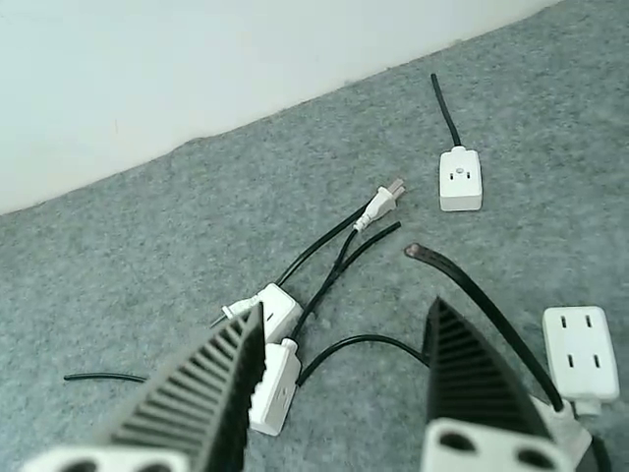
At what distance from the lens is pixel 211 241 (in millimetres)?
397

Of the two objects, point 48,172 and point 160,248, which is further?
point 48,172

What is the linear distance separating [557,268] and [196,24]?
36.7cm

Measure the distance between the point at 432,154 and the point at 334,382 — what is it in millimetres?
214

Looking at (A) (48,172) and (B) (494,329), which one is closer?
(B) (494,329)

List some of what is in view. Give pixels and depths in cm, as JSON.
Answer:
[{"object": "loose plug", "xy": [382, 204], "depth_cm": 34.5}]

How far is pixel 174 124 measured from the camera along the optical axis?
1.583 ft

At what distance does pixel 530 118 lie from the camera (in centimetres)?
38.1

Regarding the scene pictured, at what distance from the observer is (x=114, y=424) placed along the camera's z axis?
81 millimetres

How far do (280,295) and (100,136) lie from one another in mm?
300

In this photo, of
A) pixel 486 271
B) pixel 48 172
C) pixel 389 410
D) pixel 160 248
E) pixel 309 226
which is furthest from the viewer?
pixel 48 172

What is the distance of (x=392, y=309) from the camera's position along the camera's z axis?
0.31 meters

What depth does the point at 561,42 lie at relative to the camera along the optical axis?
0.43 metres

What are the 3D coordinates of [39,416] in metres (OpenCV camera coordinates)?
(-0.205, 0.135, 0.333)

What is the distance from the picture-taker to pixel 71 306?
0.40 metres

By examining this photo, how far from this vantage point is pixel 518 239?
312mm

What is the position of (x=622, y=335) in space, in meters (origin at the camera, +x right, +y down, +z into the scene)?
(0.179, 0.057, 0.256)

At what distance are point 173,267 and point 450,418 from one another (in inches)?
13.49
